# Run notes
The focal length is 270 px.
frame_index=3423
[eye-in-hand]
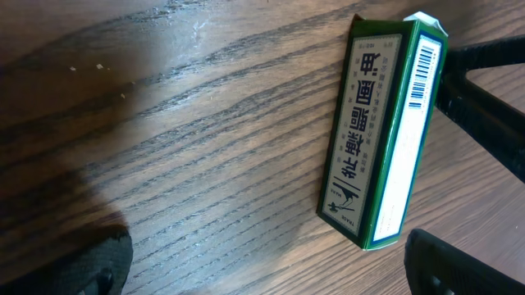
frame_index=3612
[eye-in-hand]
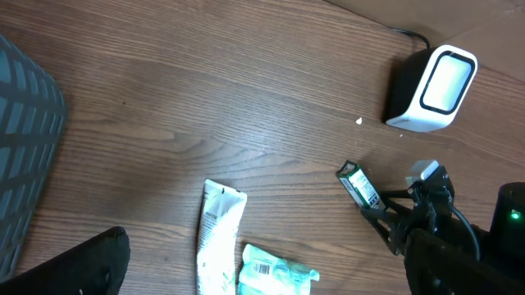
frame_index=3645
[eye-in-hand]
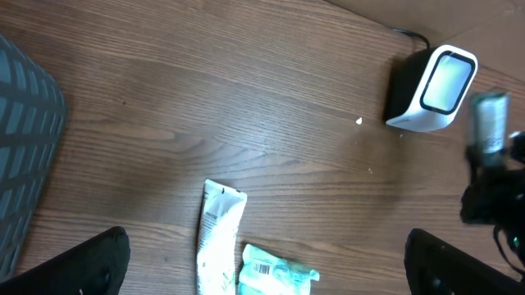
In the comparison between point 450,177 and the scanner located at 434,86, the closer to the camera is the scanner located at 434,86.
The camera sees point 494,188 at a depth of 27.5 centimetres.
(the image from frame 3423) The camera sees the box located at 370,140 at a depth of 11.0 centimetres.
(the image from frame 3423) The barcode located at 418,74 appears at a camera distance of 10.1 centimetres.
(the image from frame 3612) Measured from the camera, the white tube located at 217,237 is 33.0 centimetres away.
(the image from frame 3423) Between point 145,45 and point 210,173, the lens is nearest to point 145,45.
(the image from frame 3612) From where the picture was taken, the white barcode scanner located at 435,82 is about 38.5 centimetres away.
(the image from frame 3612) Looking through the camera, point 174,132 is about 35.8 centimetres away.
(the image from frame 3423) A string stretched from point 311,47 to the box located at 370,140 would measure 4.6 centimetres.
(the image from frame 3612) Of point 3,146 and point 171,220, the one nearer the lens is point 3,146.
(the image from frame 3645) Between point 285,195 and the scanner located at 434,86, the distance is 27.1 centimetres.
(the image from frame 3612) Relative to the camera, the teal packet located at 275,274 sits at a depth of 35.9 centimetres.
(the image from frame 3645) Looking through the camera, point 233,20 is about 37.8 centimetres away.
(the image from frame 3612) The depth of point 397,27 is 45.2 centimetres.
